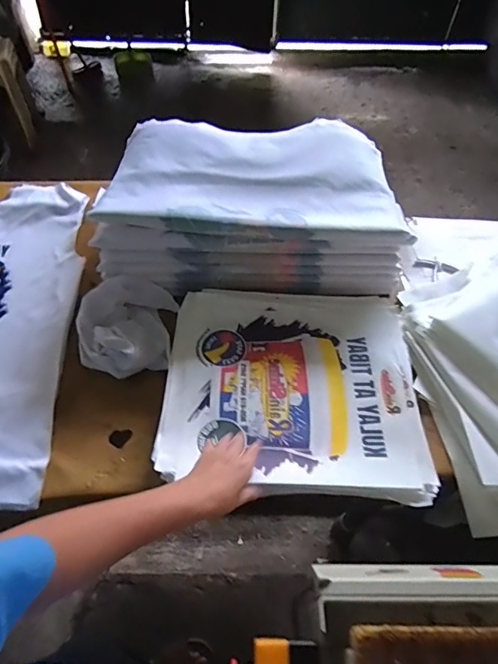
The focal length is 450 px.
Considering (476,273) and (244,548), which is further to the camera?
(244,548)

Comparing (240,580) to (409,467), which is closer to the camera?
(409,467)

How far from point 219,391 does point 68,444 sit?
0.810ft

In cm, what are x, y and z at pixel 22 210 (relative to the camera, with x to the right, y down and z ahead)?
(-49.2, -26.5, 97.8)

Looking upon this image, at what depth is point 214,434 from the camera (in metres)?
0.69

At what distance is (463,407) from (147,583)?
37.05 inches

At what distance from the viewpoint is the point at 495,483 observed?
662mm

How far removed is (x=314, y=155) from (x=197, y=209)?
27.3 centimetres

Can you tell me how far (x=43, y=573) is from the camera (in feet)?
0.92

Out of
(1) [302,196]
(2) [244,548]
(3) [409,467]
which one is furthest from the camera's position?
(2) [244,548]

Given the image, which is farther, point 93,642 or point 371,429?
point 93,642

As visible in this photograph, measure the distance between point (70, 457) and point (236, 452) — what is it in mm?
277

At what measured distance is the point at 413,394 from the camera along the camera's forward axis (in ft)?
2.42

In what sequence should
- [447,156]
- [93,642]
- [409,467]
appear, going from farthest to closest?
1. [447,156]
2. [93,642]
3. [409,467]

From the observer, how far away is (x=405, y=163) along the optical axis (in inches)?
96.02

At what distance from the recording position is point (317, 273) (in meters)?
0.85

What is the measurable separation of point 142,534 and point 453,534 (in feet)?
3.16

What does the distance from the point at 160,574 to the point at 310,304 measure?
2.842ft

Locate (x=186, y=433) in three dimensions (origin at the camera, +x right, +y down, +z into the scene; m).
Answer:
(-0.094, 0.154, 0.682)

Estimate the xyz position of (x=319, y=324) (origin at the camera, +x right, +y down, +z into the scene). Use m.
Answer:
(0.126, -0.013, 0.805)

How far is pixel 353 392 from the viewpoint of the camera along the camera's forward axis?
730 millimetres

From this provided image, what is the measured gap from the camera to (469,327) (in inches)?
30.27

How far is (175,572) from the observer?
120.6 cm
